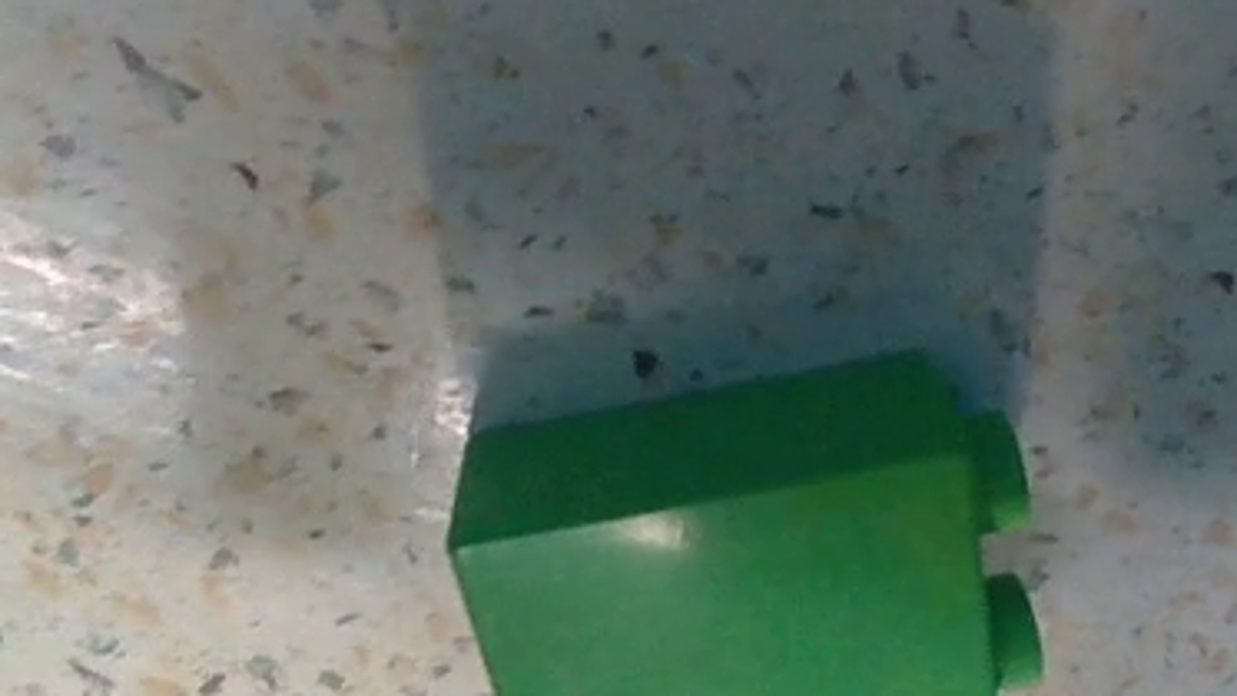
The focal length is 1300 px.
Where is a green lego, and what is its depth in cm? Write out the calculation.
Location: (741, 594)
Edge pixels: (483, 646), (979, 556)
Span in the image = sqrt((979 - 483)**2 + (646 - 556)**2) = 504 px
Actual span ~ 3.7 cm
Distance = focal length * actual span / span in the image = 1300 * 3.7 / 504 = 9.5 cm
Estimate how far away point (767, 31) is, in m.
0.094
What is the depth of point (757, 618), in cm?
9.7
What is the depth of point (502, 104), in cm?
9.5
